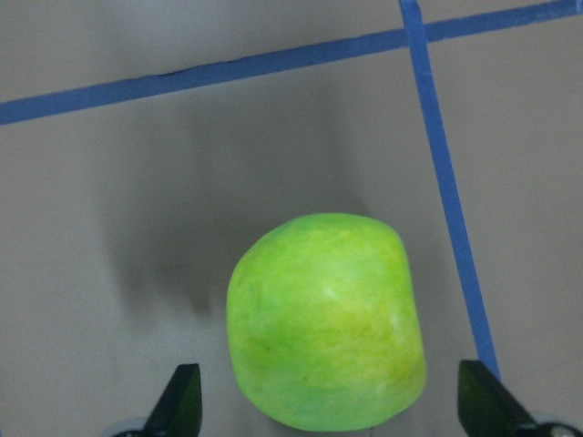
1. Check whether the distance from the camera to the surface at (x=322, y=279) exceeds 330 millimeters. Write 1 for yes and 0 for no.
0
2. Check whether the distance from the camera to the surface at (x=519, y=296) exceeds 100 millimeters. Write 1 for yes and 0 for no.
1
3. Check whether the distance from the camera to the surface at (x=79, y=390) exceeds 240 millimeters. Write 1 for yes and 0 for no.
0
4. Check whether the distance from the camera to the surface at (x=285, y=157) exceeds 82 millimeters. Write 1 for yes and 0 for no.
1
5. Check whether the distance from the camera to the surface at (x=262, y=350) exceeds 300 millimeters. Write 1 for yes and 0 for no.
0
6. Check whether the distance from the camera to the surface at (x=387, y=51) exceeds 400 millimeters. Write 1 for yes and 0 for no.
0
